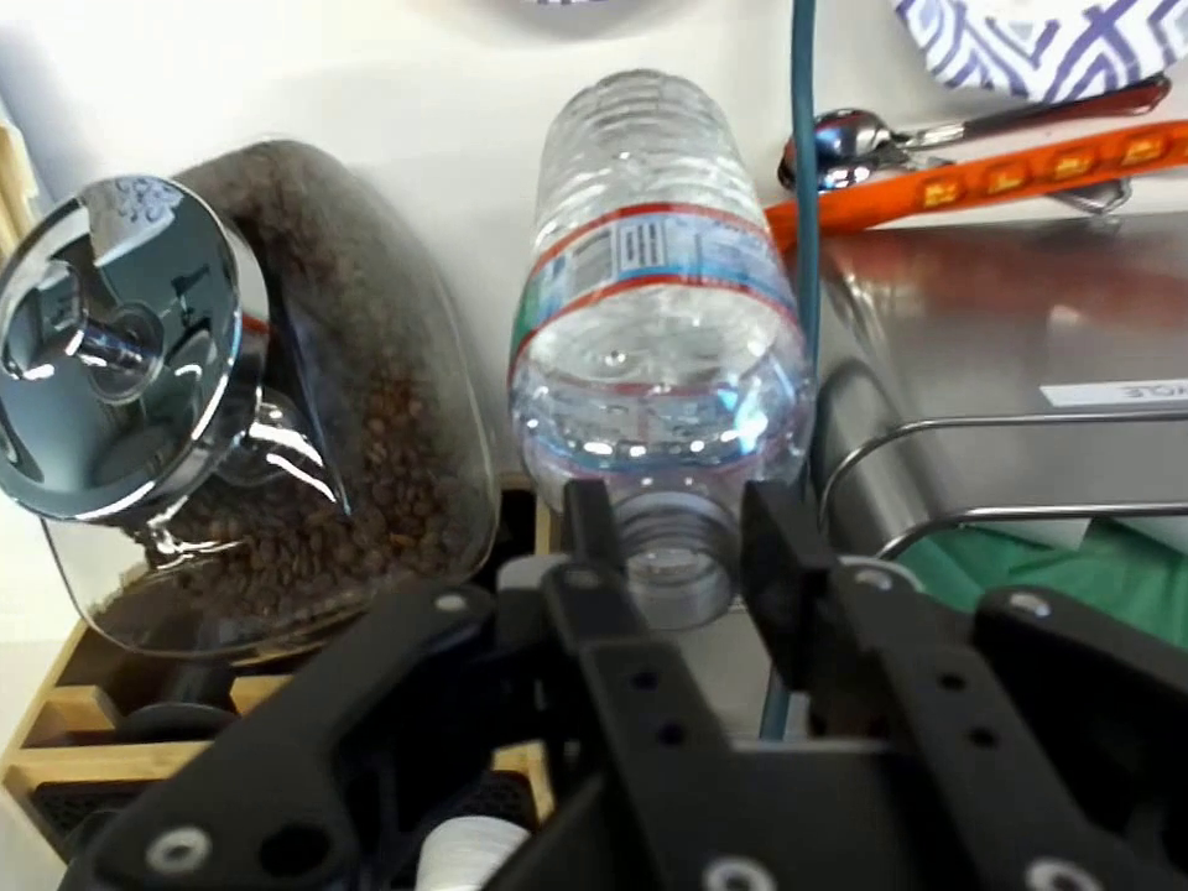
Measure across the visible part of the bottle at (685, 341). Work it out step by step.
Real size ≈ 6.3 cm
Edge pixels: (509, 388), (796, 313)
Apparent size = √((796 - 509)² + (388 - 313)²) = 297 px
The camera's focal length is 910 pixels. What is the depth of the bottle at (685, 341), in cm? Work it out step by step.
Depth = focal length × real size / apparent size = 910 × 6.3 / 297 = 19.3 cm
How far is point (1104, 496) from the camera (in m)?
0.273
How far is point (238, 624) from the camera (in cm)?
36.0
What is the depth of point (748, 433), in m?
0.177
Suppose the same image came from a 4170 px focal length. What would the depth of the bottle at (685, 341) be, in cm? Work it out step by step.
Depth = focal length × real size / apparent size = 4170 × 6.3 / 297 = 88.5 cm
